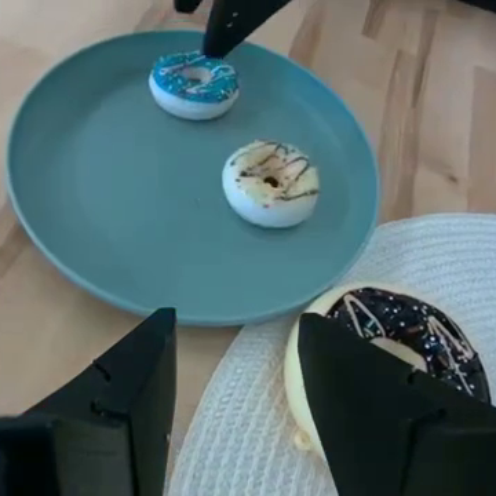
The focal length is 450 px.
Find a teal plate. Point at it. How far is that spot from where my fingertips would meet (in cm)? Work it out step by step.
Where the fingertips would meet: at (244, 334), depth ~ 11.0 cm
Teal plate: at (127, 218), depth ~ 23.0 cm
Forward = object depth - fingertip depth = 23.0 - 11.0 = 12.0 cm
Right of the fingertips ~ -4.9 cm
Down from the fingertips ~ -3.8 cm
Distance = sqrt(forward**2 + right**2 + down**2) = sqrt(12.0**2 + (-4.9)**2 + (-3.8)**2) = 13.5 cm
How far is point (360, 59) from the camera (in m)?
0.33
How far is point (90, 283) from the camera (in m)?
0.20
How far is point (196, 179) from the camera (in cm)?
24.8
